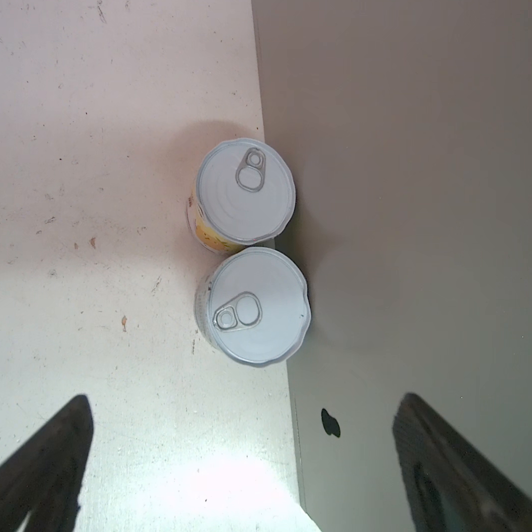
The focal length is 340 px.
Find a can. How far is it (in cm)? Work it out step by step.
Pixel: (254, 315)
Opposite edges: (213, 345), (300, 271)
Span in pixels = √((300 - 213)² + (345 - 271)²) = 114 px
Actual span ≈ 7.6 cm
Distance from the camera = focal length × actual span / span in pixels = 340 × 7.6 / 114 = 22.7 cm
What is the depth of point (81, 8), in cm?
30.6
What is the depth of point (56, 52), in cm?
29.1
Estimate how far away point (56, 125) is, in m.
0.278
